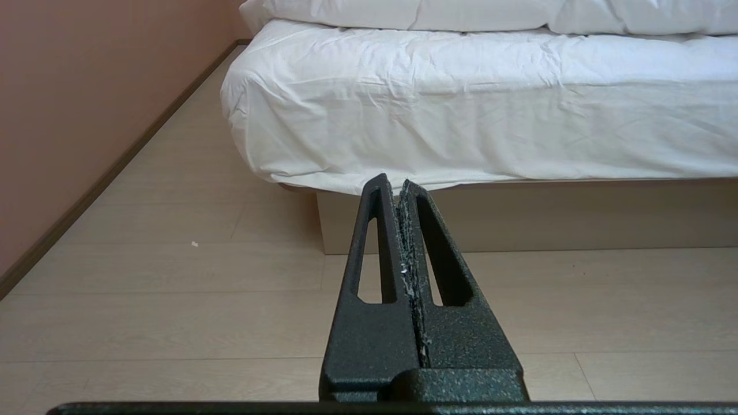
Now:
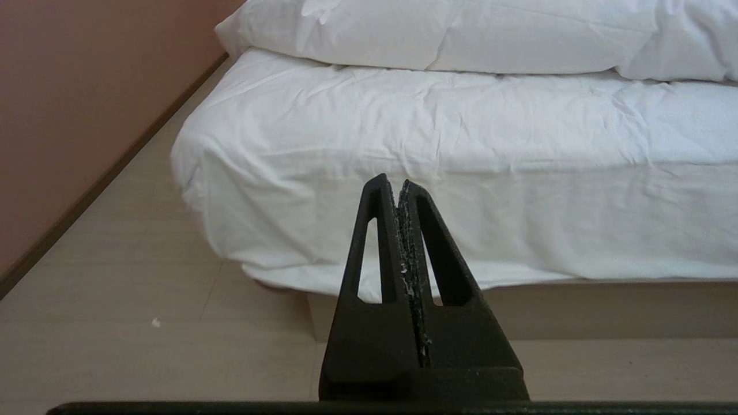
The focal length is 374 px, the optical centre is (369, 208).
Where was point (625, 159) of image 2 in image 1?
[543, 82]
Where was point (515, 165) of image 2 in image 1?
[467, 87]
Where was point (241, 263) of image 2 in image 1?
[270, 172]
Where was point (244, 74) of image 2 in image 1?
[271, 34]
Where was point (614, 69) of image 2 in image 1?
[546, 26]
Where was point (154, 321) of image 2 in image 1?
[193, 243]
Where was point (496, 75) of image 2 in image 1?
[460, 32]
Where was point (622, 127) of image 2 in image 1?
[543, 61]
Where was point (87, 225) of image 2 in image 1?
[128, 177]
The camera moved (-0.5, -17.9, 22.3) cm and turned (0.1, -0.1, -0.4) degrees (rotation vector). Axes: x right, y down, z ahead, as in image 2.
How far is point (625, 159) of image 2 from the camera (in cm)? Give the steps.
Same point in image 1: (543, 82)
Lens distortion: small
Corrected for the turn = (543, 82) rotated by (-0.1, 0.1, 0.4) degrees = (545, 84)
Disparity in x = 545 - 625 = -80 px
Pixels from centre = 545 - 369 = 176 px
Depth = (focal length * move right - pixels from centre * move ahead) / disparity = (374 * (-0.5) - 176 * 22.3) / (-80) = (-187 - 3924.8) / (-80) = -4111.8 / (-80) = 51.4 cm
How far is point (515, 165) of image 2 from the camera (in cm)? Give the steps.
Same point in image 1: (467, 87)
Lens distortion: small
Corrected for the turn = (467, 87) rotated by (-0.1, 0.1, 0.4) degrees = (468, 88)
Disparity in y = 88 - 165 = -77 px
Pixels from centre = 88 - 208 = -120 px
Depth = (focal length * move down - pixels from centre * move ahead) / disparity = (374 * (-17.9) - (-120) * 22.3) / (-77) = (-6694.6 - (-2676)) / (-77) = -4018.6 / (-77) = 52.2 cm
